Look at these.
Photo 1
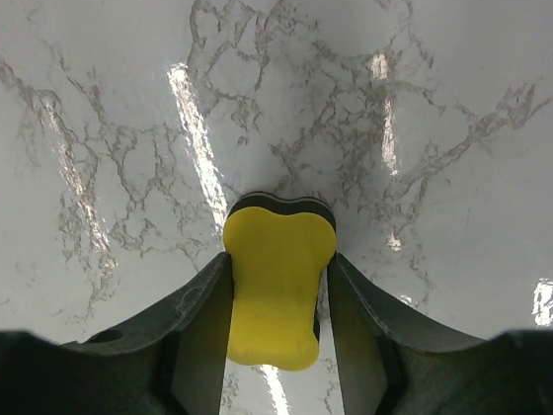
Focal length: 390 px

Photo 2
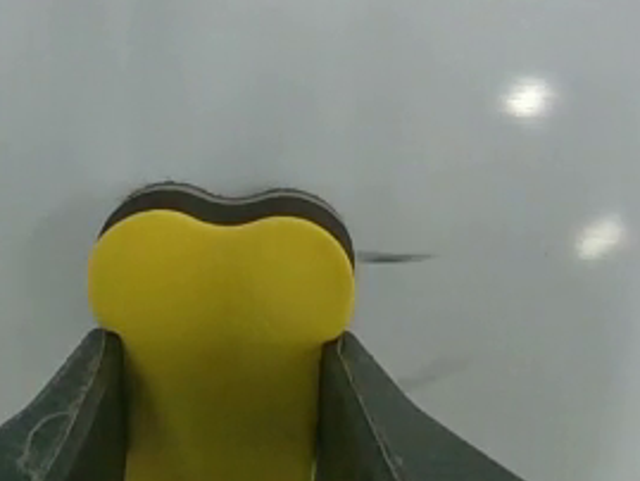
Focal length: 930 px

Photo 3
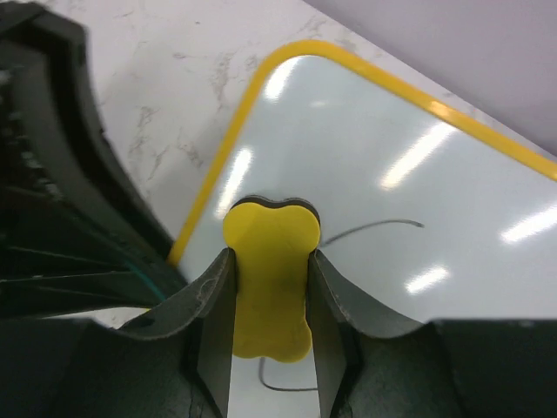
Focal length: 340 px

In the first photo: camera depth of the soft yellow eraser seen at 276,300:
14 cm
